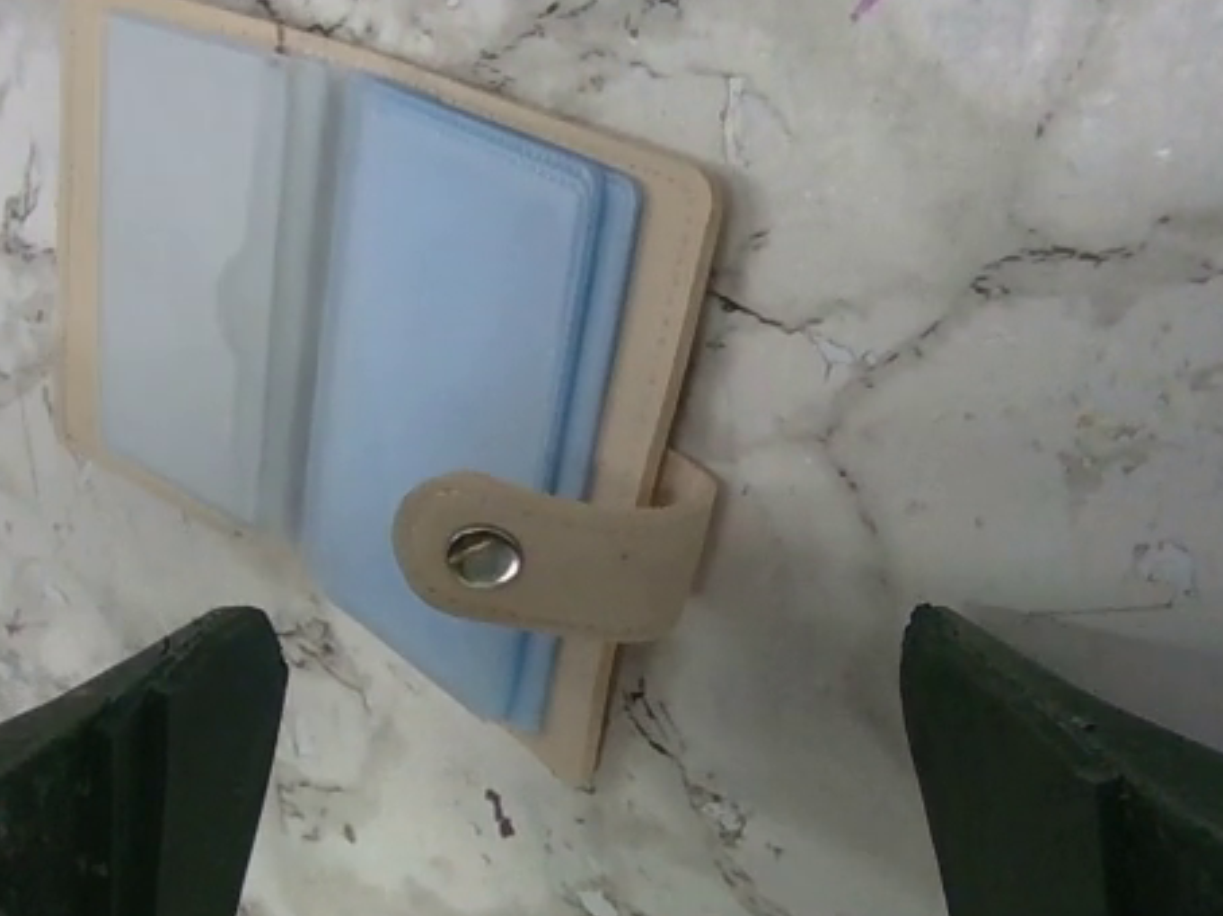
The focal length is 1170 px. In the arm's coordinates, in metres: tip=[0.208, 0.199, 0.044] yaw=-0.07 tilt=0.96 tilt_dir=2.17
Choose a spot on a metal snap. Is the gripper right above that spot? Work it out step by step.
Metal snap: pixel (480, 550)
Where the gripper would land: (735, 583)
Error right in the image ≈ -0.016 m
Error up in the image ≈ 0.009 m
Image right, in the arm's axes = (cos(yaw), sin(yaw)) = (cos(-0.07), sin(-0.07)) = (0.998, -0.070)
Image up, in the arm's axes = (-sin(yaw), cos(yaw)) = (0.070, 0.998)
Move = error right · image right + error up · image up = -0.016 · (0.998, -0.070) + 0.009 · (0.070, 0.998) = (-0.015, 0.010) m
Goal = tip + move = (0.208, 0.199) + (-0.015, 0.010) = (0.193, 0.209) m
Length of the move = √((-0.015)² + 0.010²) = 0.018 m
Lined up (within 0.02 m)? 0.018 < 0.02, so yes
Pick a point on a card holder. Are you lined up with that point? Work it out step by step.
Card holder: pixel (386, 262)
Where the gripper would land: (735, 583)
Error right in the image ≈ -0.073 m
Error up in the image ≈ 0.047 m
Image right, in the arm's axes = (cos(yaw), sin(yaw)) = (cos(-0.07), sin(-0.07)) = (0.998, -0.070)
Image up, in the arm's axes = (-sin(yaw), cos(yaw)) = (0.070, 0.998)
Move = error right · image right + error up · image up = -0.073 · (0.998, -0.070) + 0.047 · (0.070, 0.998) = (-0.070, 0.052) m
Goal = tip + move = (0.208, 0.199) + (-0.070, 0.052) = (0.138, 0.251) m
Length of the move = √((-0.070)² + 0.052²) = 0.087 m
Lined up (within 0.02 m)? 0.087 ≥ 0.02, so no
